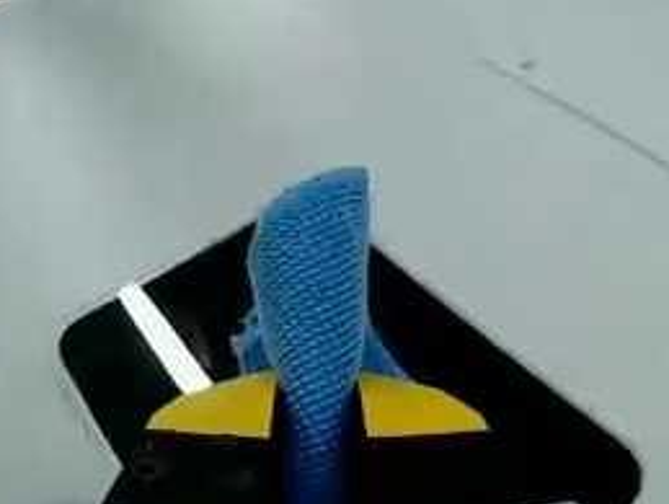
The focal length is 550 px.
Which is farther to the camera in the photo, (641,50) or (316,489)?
(641,50)

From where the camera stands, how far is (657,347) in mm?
242

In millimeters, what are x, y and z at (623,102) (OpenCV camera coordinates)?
(236, -108, 385)

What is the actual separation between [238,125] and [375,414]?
0.953 feet

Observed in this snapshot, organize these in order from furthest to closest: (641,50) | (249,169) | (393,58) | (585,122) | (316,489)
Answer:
1. (641,50)
2. (393,58)
3. (585,122)
4. (249,169)
5. (316,489)

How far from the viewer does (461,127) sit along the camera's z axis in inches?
14.02

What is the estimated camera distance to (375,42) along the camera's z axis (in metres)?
0.431

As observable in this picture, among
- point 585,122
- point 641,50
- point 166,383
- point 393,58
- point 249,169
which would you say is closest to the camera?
point 166,383

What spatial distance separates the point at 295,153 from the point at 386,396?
252 mm

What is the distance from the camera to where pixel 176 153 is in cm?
33.1

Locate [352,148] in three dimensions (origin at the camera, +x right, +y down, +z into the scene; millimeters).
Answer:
(12, -65, 339)

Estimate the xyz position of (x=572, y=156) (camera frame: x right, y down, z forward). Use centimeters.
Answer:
(16.1, -5.8, 34.0)

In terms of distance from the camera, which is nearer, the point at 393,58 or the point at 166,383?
the point at 166,383

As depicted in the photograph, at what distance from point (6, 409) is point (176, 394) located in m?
0.082

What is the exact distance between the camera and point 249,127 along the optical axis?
35.0cm

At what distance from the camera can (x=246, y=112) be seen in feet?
1.189

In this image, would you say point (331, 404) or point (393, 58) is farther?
point (393, 58)

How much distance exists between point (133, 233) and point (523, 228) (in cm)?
21.6

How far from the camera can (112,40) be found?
1.418 feet

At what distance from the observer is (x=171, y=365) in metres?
0.230

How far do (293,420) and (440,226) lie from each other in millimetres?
211

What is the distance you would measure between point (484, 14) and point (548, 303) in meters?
0.336

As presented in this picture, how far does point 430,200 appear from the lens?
0.310 m
